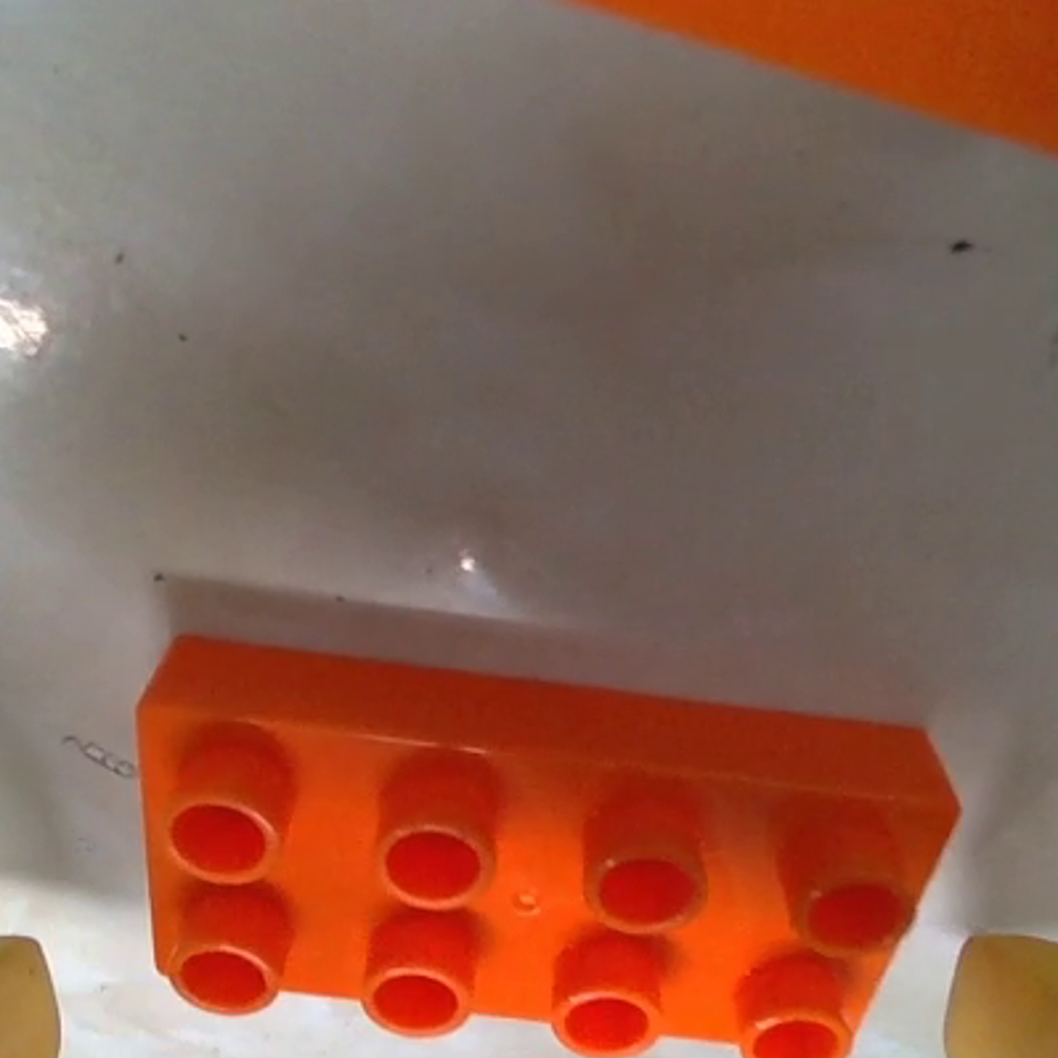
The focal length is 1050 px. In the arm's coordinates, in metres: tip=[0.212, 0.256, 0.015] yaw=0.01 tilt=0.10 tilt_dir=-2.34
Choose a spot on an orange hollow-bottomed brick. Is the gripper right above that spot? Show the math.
Orange hollow-bottomed brick: pixel (428, 847)
Going straight down, the gripper lands at: (503, 988)
Offset right in the picture ≈ -0.006 m
Offset up in the picture ≈ 0.020 m
Picture right, in the arm's axes = (cos(yaw), sin(yaw)) = (cos(0.01), sin(0.01)) = (1.000, 0.010)
Picture up, in the arm's axes = (-sin(yaw), cos(yaw)) = (-0.010, 1.000)
Move = offset right × picture right + offset up × picture up = -0.006 × (1.000, 0.010) + 0.020 × (-0.010, 1.000) = (-0.006, 0.020) m
Target = tip + move = (0.212, 0.256) + (-0.006, 0.020) = (0.206, 0.276) m
Distance to move = √((-0.006)² + 0.020²) = 0.021 m
Lined up (within 0.02 m)? 0.021 ≥ 0.02, so no
